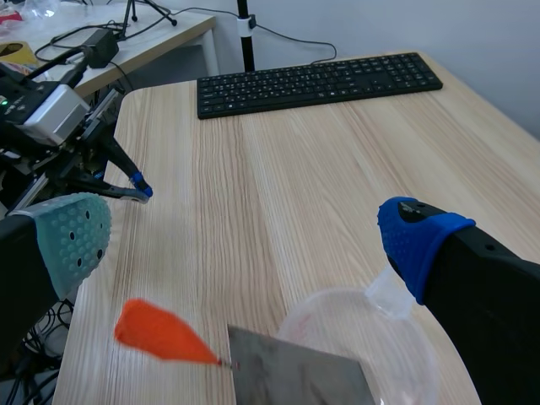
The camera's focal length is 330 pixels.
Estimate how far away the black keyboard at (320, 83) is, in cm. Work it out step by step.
True span ≈ 41.2 cm
Endpoints: (197, 99), (430, 70)
Span in the image = √((430 − 197)² + (99 − 70)²) = 235 px
Depth = focal length × true span / span in the image = 330 × 41.2 / 235 = 57.9 cm
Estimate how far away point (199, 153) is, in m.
0.478
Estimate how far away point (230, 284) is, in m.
0.328
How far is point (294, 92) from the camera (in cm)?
55.8
